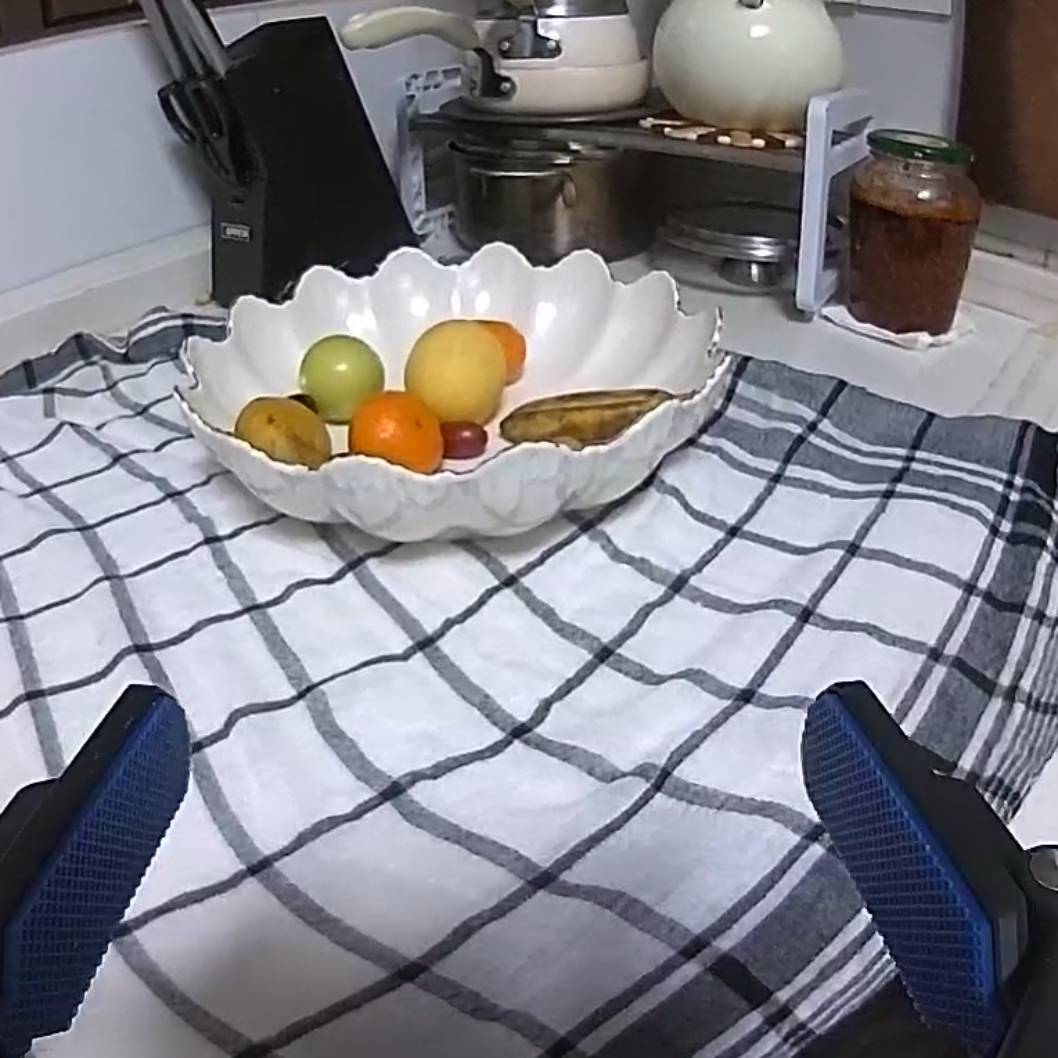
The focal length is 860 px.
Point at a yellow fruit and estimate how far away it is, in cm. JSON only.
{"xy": [454, 371], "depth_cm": 44.1}
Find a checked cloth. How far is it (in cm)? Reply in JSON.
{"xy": [493, 891], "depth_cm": 23.7}
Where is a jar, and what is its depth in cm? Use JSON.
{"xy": [916, 202], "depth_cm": 53.5}
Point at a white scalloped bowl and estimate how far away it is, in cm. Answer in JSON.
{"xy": [593, 328], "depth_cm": 52.5}
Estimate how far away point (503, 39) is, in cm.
67.1
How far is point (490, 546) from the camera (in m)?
0.390
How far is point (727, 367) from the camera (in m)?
0.382
